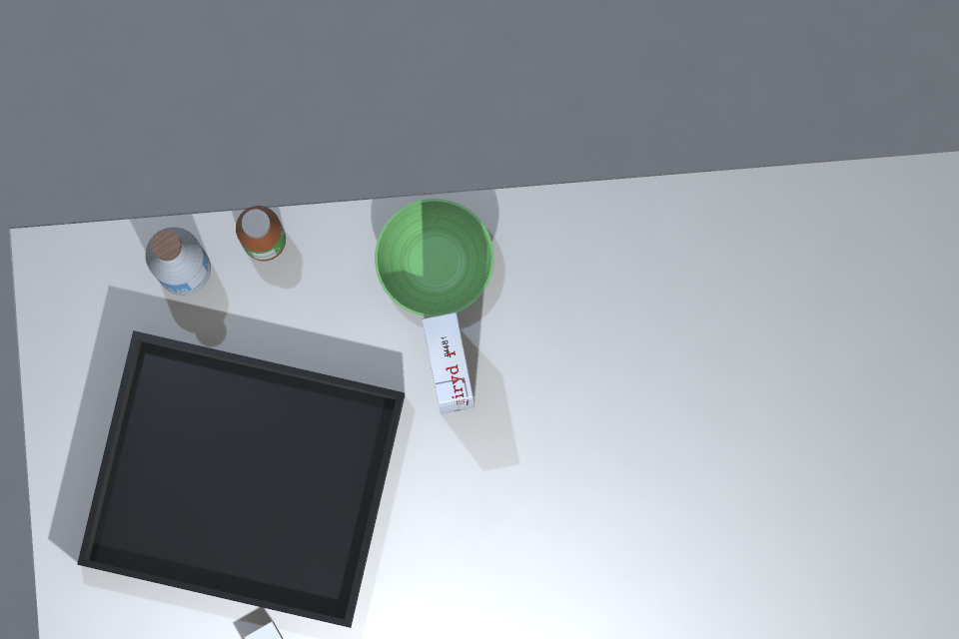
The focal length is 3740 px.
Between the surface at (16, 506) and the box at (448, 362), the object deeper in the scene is the surface at (16, 506).
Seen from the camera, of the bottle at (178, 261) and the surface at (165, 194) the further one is the surface at (165, 194).
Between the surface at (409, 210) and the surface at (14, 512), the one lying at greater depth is the surface at (14, 512).
